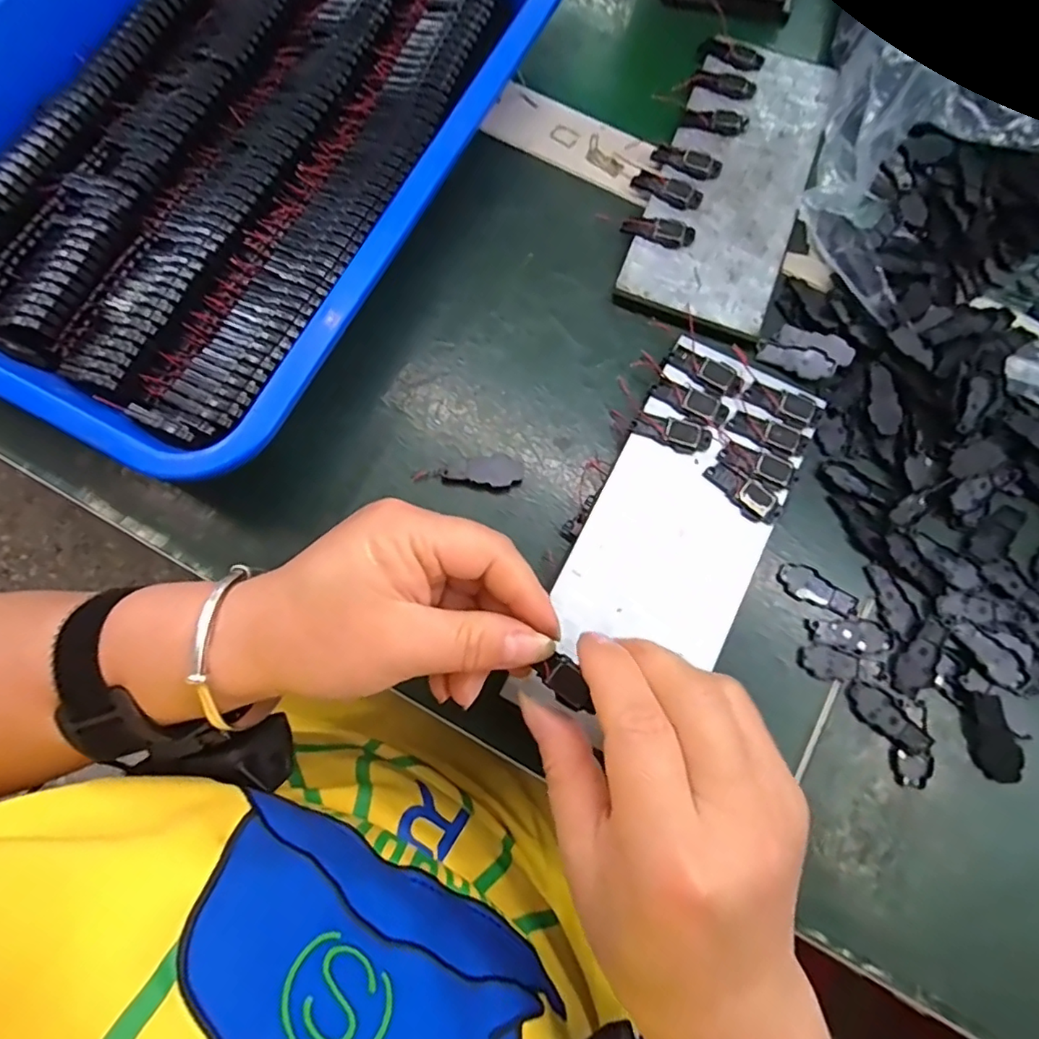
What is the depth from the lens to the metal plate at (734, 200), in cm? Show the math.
Edges: (769, 49), (677, 316)
Actual size parallel to the image plane ≈ 16.1 cm
Size in pixels = √((769 - 677)² + (316 - 49)²) = 282 px
Focal length ≈ 570 px
Depth = focal length · actual size / size in pixels = 570 · 16.1 / 282 = 32.5 cm
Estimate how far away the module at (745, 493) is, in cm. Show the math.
Edges: (707, 467), (772, 520)
Actual size parallel to the image plane ≈ 4.0 cm
Size in pixels = √((772 - 707)² + (520 - 467)²) = 84 px
Depth = focal length · actual size / size in pixels = 570 · 4.0 / 84 = 27.1 cm
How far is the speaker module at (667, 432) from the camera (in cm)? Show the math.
Edges: (634, 419), (710, 444)
Actual size parallel to the image plane ≈ 3.9 cm
Size in pixels = √((710 - 634)² + (444 - 419)²) = 80 px
Depth = focal length · actual size / size in pixels = 570 · 3.9 / 80 = 27.8 cm
